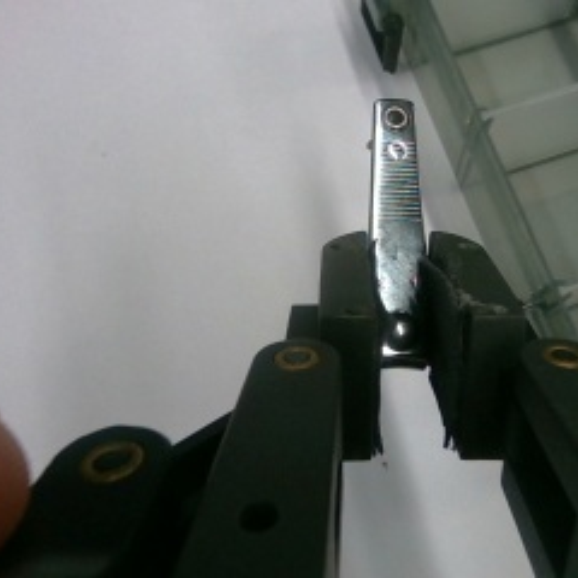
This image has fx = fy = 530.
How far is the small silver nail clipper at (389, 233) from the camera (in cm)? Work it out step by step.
Physical size: about 1.1 cm
Opposite edges: (369, 233), (422, 233)
Size in the image = 422 - 369 = 53 px
Distance = focal length * physical size / size in the image = 530 * 1.1 / 53 = 11.0 cm
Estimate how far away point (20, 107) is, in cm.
18.7
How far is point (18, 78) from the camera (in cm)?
19.0
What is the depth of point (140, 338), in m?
0.17
